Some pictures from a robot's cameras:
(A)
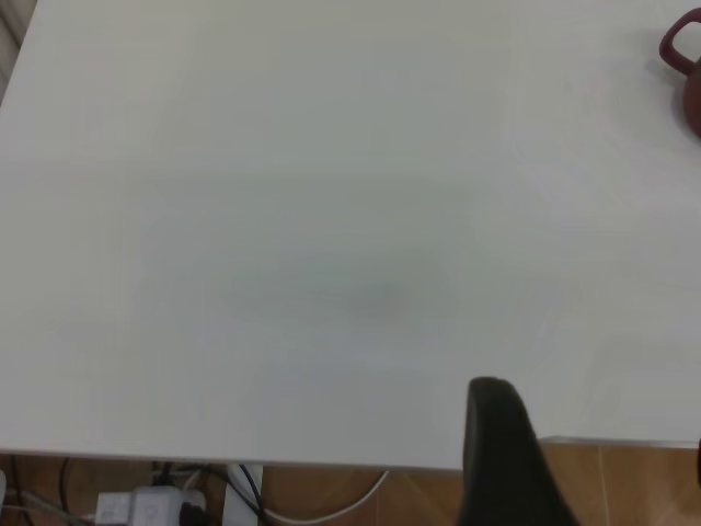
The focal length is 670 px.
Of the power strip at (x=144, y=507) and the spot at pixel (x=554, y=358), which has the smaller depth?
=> Of the spot at pixel (x=554, y=358) and the power strip at (x=144, y=507), the one nearer the lens is the spot at pixel (x=554, y=358).
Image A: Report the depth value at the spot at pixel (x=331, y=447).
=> The spot at pixel (x=331, y=447) sits 17.9 in from the camera.
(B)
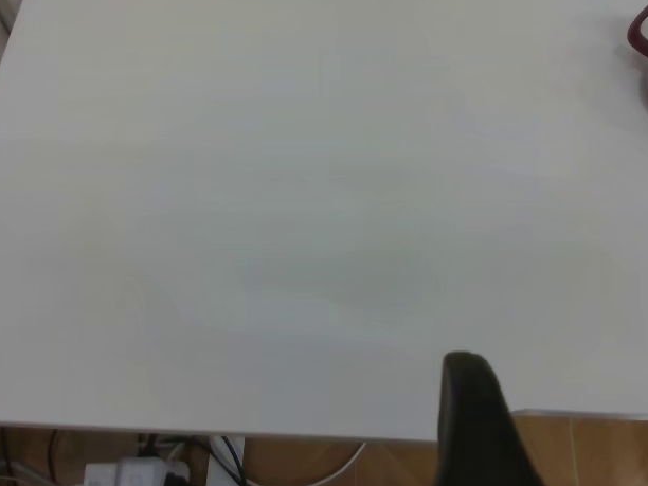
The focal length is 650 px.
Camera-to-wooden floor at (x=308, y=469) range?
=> The depth of the wooden floor at (x=308, y=469) is 46.7 in.
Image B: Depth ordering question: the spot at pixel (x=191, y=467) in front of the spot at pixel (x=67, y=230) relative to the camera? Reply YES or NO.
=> NO
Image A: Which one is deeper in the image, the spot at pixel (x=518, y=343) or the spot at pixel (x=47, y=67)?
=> Measured from the camera, the farther of the spot at pixel (x=47, y=67) and the spot at pixel (x=518, y=343) is the spot at pixel (x=47, y=67).
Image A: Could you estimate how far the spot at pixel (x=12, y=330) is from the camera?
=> The distance from the camera to the spot at pixel (x=12, y=330) comes out to 19.2 in.
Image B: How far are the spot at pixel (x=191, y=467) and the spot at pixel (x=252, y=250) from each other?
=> The 3D distance between the spot at pixel (x=191, y=467) and the spot at pixel (x=252, y=250) comes to 31.9 in.
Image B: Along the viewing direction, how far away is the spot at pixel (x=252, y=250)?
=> The distance from the camera to the spot at pixel (x=252, y=250) comes out to 20.1 in.
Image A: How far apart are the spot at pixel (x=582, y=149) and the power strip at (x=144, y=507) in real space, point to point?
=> Going straight from the spot at pixel (x=582, y=149) to the power strip at (x=144, y=507) covers 32.7 in.
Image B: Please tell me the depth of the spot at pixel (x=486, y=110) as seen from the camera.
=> Relative to the camera, the spot at pixel (x=486, y=110) sits at a depth of 22.3 in.
